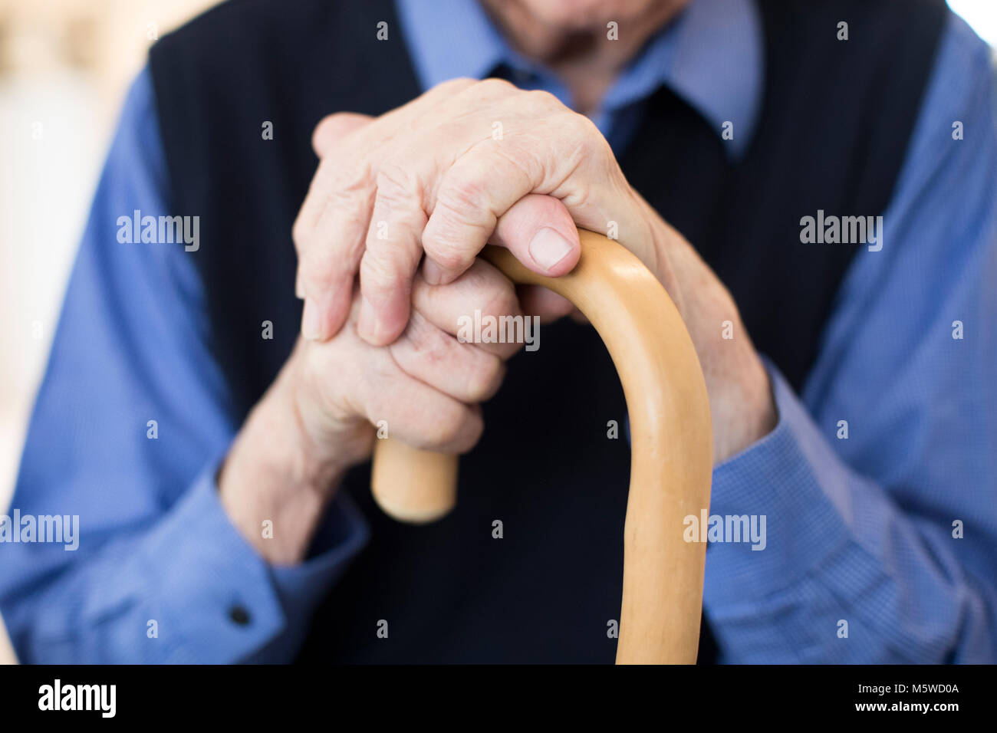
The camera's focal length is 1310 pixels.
Q: Is the wooden walking cane near x=652, y=448 more than 7 inches in width?
A: Nope.
Q: The wooden walking cane near x=652, y=448 — depth? Round it.
A: 16 inches.
